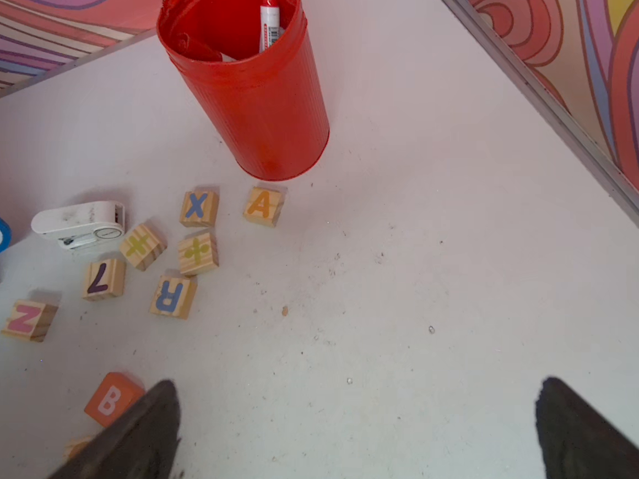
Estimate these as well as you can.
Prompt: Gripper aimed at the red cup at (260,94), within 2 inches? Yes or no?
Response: No.

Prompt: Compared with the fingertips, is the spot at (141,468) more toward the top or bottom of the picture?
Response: Bottom.

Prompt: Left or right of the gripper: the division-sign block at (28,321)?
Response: left

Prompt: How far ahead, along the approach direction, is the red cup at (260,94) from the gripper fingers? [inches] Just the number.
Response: 8.6

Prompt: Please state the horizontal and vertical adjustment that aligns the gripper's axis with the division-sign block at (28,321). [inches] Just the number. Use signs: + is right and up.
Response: (-11.6, -6.1)

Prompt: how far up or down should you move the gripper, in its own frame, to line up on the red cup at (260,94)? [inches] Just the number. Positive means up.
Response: 0.9

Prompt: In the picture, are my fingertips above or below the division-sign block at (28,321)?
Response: Below.

